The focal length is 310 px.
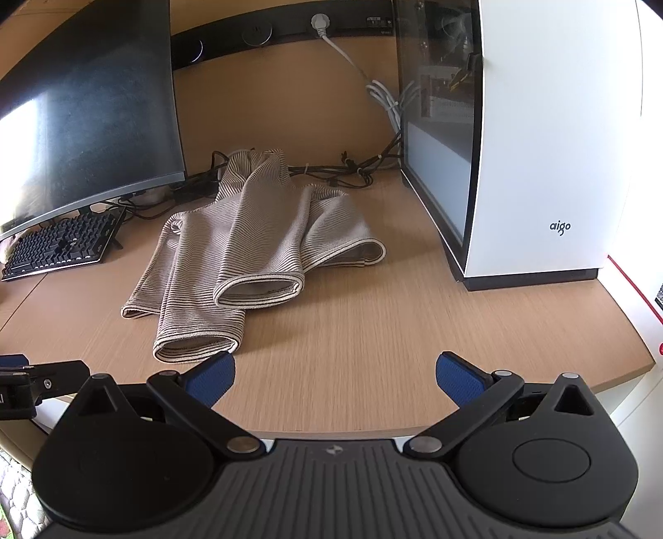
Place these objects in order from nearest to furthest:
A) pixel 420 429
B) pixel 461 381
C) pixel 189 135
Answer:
pixel 461 381, pixel 420 429, pixel 189 135

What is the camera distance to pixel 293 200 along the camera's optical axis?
0.45 meters

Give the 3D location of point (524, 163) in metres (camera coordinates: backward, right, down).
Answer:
(-0.219, 0.164, -0.105)

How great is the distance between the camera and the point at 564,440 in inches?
1.88

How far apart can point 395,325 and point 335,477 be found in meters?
0.24

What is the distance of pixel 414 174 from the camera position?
495mm

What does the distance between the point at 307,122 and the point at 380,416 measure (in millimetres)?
576

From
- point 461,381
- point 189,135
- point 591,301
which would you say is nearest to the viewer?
point 461,381

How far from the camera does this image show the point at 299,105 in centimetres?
55.6

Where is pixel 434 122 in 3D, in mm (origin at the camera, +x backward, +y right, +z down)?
(-347, 128, -209)

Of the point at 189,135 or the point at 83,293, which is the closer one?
the point at 83,293

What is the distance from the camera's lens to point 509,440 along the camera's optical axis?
0.172ft

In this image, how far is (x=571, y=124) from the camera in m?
0.19

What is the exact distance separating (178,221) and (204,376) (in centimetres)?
41.2

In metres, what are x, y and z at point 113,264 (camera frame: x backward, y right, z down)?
(-0.415, -0.364, -0.033)

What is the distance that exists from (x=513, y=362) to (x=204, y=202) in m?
0.59

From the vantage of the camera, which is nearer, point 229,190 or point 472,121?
point 472,121

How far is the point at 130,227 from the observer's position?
1.739 feet

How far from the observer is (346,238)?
1.170 ft

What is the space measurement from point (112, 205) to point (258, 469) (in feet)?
2.34

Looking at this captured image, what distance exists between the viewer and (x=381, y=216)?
17.90 inches

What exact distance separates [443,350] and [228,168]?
466 mm
